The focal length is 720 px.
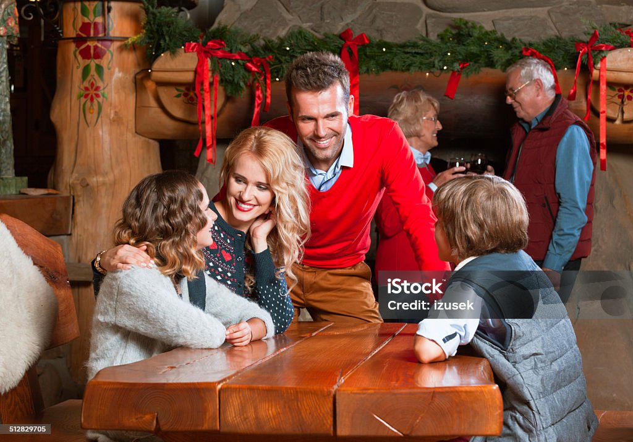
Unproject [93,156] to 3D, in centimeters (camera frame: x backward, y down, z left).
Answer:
(-378, -34, 117)

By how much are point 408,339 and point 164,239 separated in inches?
26.3

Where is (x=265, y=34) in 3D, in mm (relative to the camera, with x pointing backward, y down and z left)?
(-3996, -1031, 282)

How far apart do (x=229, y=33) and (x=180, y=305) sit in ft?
7.68

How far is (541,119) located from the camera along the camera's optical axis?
11.1 feet

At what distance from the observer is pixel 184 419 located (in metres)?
1.24

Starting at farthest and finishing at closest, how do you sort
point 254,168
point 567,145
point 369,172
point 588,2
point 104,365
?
point 588,2
point 567,145
point 369,172
point 254,168
point 104,365

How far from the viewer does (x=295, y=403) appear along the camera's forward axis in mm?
1227

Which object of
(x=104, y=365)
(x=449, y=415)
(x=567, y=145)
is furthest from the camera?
(x=567, y=145)

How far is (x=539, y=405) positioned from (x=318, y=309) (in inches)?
51.3

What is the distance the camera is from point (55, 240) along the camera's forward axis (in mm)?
3809

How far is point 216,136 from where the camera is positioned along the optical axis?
154 inches

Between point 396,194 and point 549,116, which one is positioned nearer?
point 396,194

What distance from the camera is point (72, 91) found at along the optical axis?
3750mm

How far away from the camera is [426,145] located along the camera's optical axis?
364 cm

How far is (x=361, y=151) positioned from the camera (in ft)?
8.50

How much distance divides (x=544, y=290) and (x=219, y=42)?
242cm

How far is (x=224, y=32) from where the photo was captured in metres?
3.68

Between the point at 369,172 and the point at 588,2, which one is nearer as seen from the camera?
the point at 369,172

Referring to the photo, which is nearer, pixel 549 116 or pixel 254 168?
pixel 254 168

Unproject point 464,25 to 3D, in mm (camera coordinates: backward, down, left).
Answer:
(-3746, -1011, -768)

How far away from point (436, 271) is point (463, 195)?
0.61 metres

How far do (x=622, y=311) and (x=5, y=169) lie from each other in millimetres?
3322
